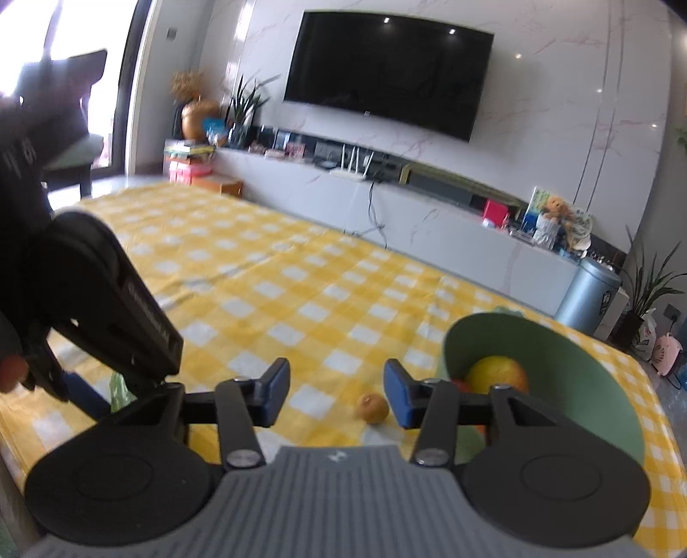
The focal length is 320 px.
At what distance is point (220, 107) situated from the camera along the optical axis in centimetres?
213.0

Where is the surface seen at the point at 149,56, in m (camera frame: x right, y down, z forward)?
(-1.540, -1.893, 1.749)

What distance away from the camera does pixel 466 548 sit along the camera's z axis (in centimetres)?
3.2

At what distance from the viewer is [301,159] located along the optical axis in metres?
1.97

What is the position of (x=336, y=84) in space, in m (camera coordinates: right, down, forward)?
(-0.015, -1.247, 1.686)

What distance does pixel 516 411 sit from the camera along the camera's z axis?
0.08 meters

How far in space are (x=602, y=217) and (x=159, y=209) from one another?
2.09 m

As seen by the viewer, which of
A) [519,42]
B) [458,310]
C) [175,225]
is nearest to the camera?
[458,310]

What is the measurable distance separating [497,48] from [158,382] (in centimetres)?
207.5

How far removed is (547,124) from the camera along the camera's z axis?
134.9 centimetres

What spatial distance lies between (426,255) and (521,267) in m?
0.53

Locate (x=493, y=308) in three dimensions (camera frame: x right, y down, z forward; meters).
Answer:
(0.240, 0.031, 0.462)

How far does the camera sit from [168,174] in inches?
86.11

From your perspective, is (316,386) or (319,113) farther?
(319,113)

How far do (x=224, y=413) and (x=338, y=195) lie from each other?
1809 millimetres

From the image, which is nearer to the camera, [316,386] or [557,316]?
[316,386]

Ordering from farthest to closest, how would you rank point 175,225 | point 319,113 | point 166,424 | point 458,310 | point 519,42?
point 319,113
point 519,42
point 175,225
point 458,310
point 166,424

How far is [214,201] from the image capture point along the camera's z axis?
24.93 inches

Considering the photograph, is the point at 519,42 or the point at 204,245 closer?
the point at 204,245

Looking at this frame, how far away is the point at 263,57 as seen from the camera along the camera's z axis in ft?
6.12

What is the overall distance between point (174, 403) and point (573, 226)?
1.98m

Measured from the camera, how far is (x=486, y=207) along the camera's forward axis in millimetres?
1662
